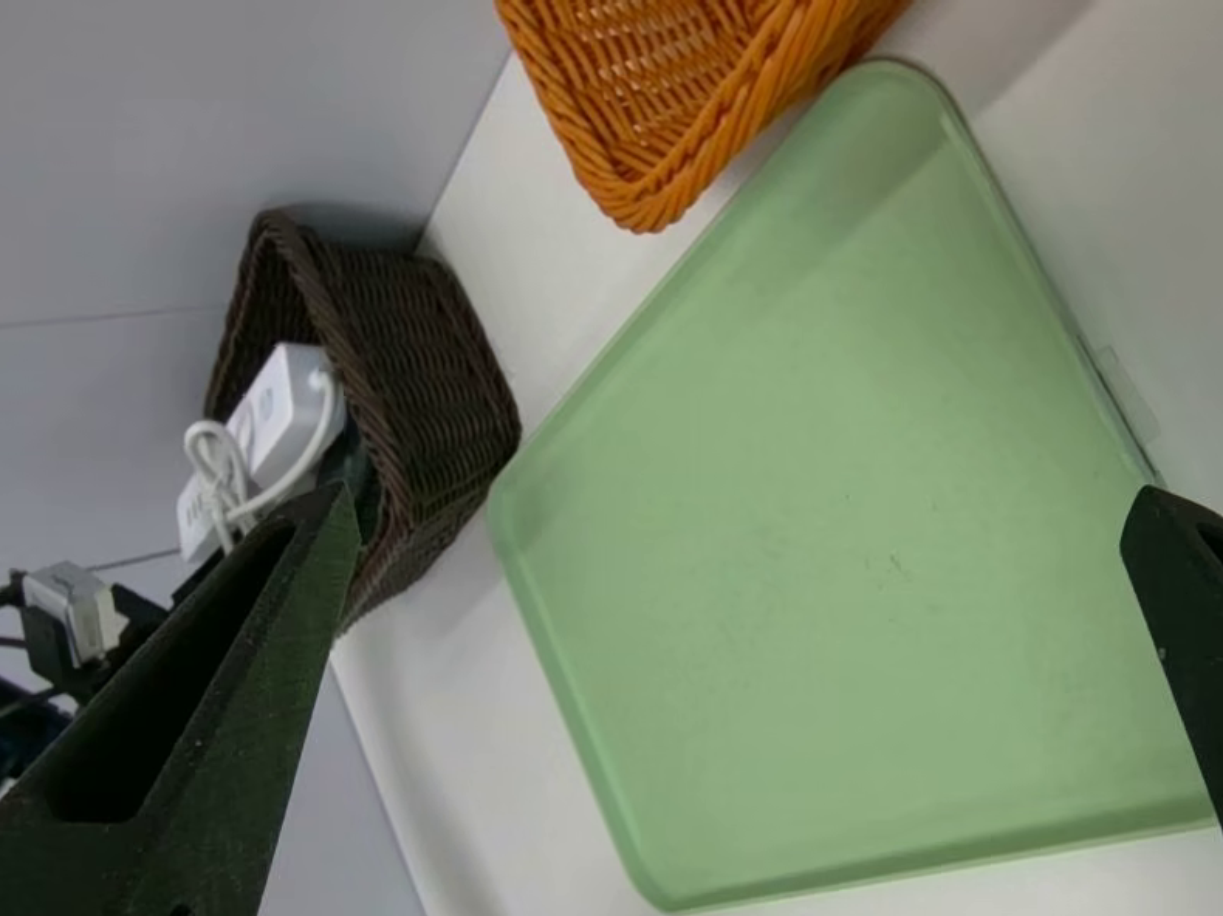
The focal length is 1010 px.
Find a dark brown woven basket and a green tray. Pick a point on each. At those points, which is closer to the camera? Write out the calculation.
Dark brown woven basket: pixel (369, 304), depth: about 53.5 cm
Green tray: pixel (816, 492), depth: about 40.4 cm
Compare the depths: 40.4 < 53.5
Closer to the camera: green tray
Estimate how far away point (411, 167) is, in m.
0.56
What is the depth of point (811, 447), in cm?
40.2
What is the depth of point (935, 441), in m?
0.35
